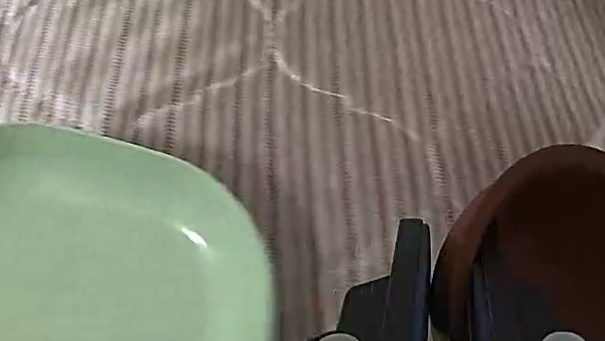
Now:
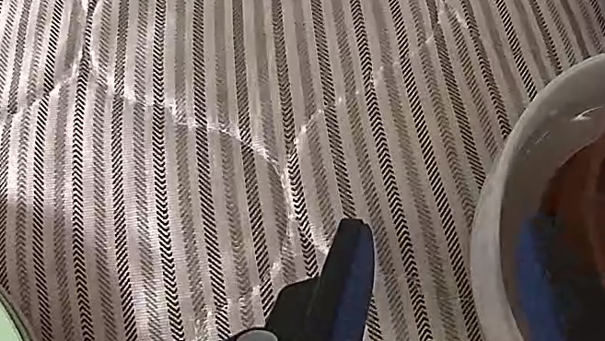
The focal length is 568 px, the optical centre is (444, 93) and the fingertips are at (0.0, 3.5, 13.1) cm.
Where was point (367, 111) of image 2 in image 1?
[487, 118]
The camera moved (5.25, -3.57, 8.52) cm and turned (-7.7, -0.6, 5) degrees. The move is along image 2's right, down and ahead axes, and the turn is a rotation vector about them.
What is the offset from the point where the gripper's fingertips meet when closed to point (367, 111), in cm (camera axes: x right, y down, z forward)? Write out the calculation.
Same point in image 1: (487, 118)
Lens distortion: small
With the camera's turn undone = (487, 118) rotated by (7.7, 0.6, -5) degrees = (492, 37)
Parallax in x = 492 - 367 = 125 px
Pixels from centre = 492 - 444 = 48 px
Depth = (focal length * move right - pixels from centre * move ahead) / parallax = (568 * 5.25 - 48 * 8.52) / 125 = (2982 - 408.96) / 125 = 2573.04 / 125 = 20.6 cm
Right of the camera = (x - centre x) * depth / focal length = (367 - 444) * 20.6 / 568 = -2.8 cm
Down from the camera = (y - centre y) * depth / focal length = (111 - 93) * 20.6 / 568 = 0.7 cm
From the fingertips = (right, down, depth) - fingertips = (-2.8, 0.7, 20.6) - (0.0, 3.5, 13.1) = (-2.8, -2.8, 7.5) cm
Between the fingers? no
